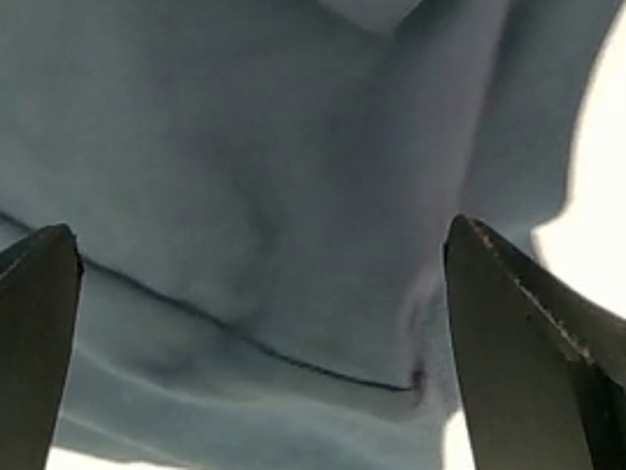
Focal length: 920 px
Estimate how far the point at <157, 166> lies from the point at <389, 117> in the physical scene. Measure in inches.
1.9 inches
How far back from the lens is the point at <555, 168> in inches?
7.8 inches
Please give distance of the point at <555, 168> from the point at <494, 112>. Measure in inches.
0.7 inches
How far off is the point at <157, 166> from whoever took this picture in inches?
7.5 inches
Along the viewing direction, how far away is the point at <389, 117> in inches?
7.5 inches
